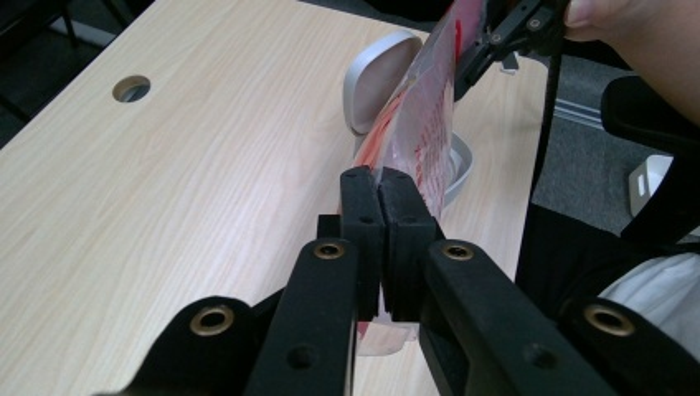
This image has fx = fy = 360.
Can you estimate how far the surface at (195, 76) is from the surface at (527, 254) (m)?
0.487 m
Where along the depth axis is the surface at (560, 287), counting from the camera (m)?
0.416 m
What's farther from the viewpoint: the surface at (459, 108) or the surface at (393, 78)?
the surface at (459, 108)
